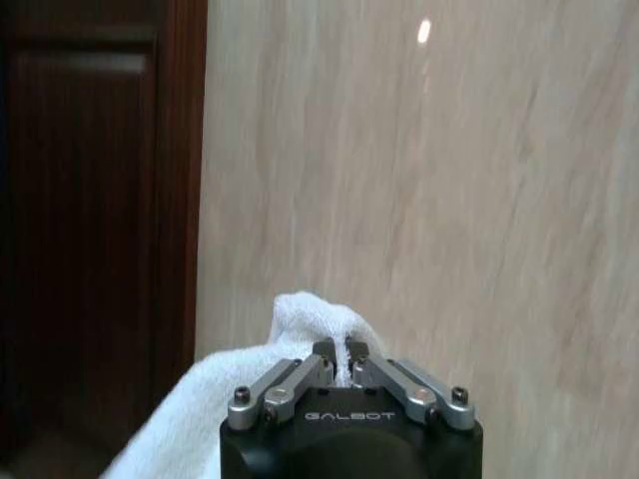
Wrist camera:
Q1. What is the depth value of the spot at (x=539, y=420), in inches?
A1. 11.8 inches

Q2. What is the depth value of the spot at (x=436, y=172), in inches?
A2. 12.4 inches

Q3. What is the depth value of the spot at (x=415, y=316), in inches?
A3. 13.2 inches

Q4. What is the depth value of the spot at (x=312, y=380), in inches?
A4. 6.3 inches

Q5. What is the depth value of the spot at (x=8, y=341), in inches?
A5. 30.6 inches

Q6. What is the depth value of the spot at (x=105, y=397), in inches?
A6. 26.3 inches

